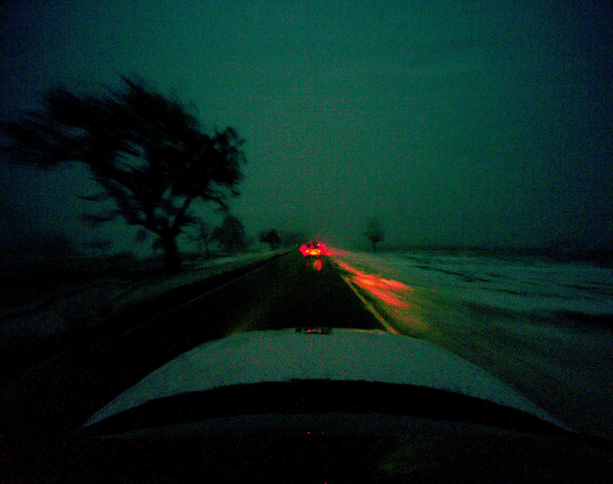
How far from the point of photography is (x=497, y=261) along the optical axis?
1955 centimetres

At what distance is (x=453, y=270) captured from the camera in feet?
44.3

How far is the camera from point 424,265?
55.6ft

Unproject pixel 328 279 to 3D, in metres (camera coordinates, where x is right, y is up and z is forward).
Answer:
(0.73, -1.55, 9.21)

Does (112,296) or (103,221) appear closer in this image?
(112,296)

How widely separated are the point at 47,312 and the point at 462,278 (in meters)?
13.4

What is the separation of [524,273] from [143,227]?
789 inches

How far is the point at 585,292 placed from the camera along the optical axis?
698cm

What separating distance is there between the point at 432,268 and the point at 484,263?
7724 mm

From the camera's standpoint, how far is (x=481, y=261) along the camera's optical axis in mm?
20034

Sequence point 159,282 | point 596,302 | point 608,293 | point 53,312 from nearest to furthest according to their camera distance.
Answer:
point 53,312, point 596,302, point 608,293, point 159,282

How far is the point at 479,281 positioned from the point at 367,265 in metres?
6.94

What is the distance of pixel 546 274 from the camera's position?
1226cm

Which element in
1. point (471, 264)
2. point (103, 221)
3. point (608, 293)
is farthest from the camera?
point (471, 264)

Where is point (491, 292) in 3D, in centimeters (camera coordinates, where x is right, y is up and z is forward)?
(519, -147, 658)

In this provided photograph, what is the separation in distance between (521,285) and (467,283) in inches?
69.2

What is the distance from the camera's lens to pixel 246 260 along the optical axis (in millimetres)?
19009

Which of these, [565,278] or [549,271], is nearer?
[565,278]

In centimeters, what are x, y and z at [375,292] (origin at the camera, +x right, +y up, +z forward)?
(190, -152, 676)

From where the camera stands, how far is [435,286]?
7.54 m

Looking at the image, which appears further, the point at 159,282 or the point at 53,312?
the point at 159,282

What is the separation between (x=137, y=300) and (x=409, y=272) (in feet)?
37.5

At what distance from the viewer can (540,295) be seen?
6279mm
